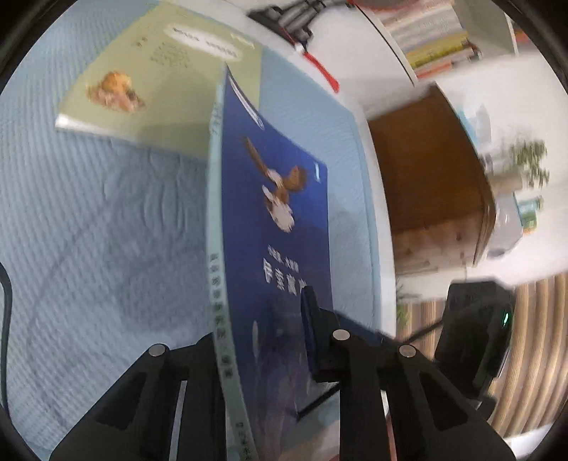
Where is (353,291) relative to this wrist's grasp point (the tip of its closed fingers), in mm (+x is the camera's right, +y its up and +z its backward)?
(90, -32, -122)

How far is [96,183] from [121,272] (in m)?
0.057

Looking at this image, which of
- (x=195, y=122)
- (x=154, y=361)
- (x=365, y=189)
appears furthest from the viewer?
(x=365, y=189)

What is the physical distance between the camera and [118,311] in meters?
0.094

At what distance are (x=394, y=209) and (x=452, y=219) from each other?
146 mm

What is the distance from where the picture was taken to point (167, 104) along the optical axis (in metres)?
0.130

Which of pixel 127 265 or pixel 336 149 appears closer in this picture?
pixel 127 265

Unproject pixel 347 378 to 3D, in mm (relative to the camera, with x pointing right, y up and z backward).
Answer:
(23, -49, -62)

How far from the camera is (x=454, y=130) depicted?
1.126 feet

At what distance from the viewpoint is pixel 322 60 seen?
37.6cm

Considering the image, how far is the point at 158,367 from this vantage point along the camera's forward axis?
0.191 feet

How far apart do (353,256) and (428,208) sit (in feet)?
0.919

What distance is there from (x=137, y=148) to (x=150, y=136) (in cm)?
1.3

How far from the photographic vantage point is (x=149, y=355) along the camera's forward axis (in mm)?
63

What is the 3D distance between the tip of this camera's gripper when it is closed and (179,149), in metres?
0.121

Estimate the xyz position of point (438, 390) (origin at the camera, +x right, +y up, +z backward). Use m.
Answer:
(0.053, -0.051, -0.044)

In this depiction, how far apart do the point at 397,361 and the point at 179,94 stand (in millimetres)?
219

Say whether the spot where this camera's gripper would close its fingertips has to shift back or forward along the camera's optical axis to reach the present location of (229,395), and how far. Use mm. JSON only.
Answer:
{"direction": "back", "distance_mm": 72}

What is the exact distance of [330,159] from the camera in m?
0.272

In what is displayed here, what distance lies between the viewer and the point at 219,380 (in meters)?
0.062

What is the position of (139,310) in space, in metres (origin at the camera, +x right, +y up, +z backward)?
(-0.082, -0.043, -0.103)

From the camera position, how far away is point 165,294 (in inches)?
4.59

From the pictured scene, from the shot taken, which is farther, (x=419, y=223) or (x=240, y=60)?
(x=419, y=223)

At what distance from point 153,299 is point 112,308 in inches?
1.09

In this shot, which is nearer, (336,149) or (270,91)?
(270,91)

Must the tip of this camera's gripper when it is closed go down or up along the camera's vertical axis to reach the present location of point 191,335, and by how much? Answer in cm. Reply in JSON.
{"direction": "down", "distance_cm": 2.8}

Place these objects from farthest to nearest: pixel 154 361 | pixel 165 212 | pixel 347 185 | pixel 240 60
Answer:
pixel 347 185 → pixel 240 60 → pixel 165 212 → pixel 154 361
